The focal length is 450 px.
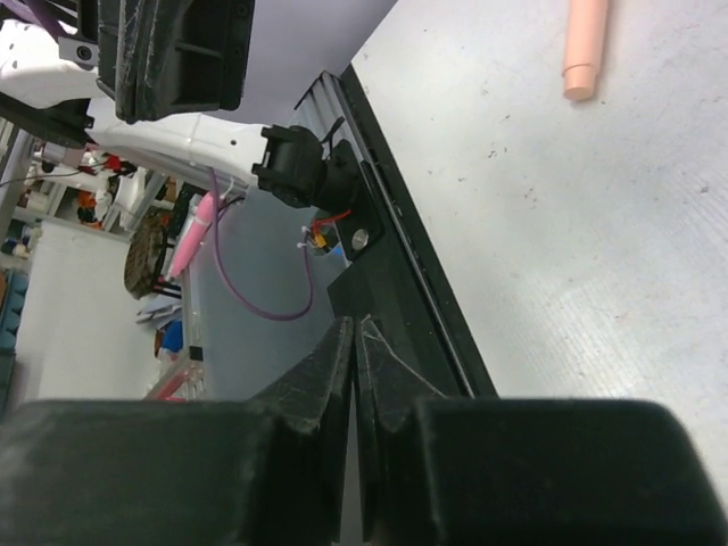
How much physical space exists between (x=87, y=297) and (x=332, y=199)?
1.664m

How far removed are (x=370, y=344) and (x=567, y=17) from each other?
1.569 ft

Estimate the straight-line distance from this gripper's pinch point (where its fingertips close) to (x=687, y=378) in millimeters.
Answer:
281

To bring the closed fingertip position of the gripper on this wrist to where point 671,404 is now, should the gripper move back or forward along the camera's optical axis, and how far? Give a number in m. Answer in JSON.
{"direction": "forward", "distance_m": 0.158}

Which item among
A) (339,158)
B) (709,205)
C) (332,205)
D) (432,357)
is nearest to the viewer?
(709,205)

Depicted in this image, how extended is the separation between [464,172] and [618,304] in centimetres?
22.2

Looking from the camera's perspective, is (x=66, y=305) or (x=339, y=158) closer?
(x=339, y=158)

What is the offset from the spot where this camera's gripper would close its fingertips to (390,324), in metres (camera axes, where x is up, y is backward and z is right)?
(-0.043, -0.375, 0.037)

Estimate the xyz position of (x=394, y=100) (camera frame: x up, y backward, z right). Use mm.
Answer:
(241, -630, 46)

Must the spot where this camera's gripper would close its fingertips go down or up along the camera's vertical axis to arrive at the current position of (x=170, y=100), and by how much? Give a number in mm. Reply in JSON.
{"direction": "up", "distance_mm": 91}

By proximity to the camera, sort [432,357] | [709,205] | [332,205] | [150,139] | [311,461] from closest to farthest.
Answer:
[311,461] → [709,205] → [432,357] → [150,139] → [332,205]

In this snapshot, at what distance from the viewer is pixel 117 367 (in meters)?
1.794

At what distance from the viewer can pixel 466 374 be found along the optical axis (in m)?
0.439

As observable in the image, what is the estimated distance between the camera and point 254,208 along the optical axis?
876 mm

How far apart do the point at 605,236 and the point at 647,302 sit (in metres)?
0.064

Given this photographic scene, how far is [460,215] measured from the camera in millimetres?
490

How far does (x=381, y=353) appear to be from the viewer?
0.108m

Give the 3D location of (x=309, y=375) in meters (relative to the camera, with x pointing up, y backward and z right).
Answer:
(-0.022, -0.093, -0.011)

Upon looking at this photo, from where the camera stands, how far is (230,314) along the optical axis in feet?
2.771

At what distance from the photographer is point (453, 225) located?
1.618ft

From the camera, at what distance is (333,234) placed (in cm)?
64.9

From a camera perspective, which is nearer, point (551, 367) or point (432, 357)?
point (551, 367)

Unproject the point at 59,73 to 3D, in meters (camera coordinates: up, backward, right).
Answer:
(0.172, -0.384, -0.262)

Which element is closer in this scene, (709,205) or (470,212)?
(709,205)

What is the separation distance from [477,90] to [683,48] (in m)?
0.204

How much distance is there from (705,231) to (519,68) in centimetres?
26.0

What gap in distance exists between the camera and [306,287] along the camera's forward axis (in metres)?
0.672
